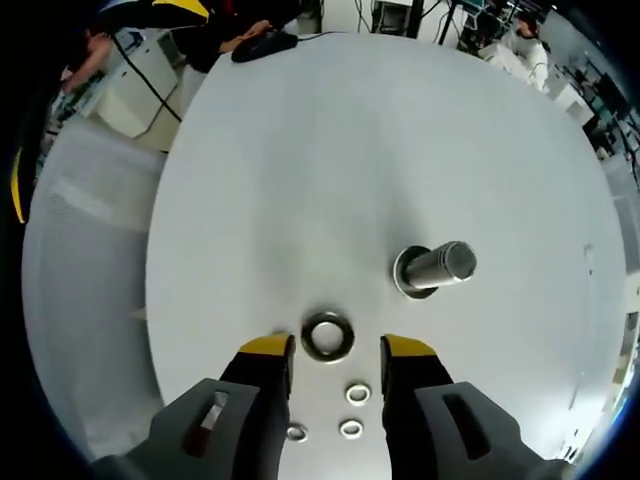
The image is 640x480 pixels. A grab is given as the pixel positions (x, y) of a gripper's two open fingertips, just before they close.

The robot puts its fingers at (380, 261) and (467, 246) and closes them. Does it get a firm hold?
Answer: Yes

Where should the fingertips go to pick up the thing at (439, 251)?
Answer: [[403, 218], [452, 320]]

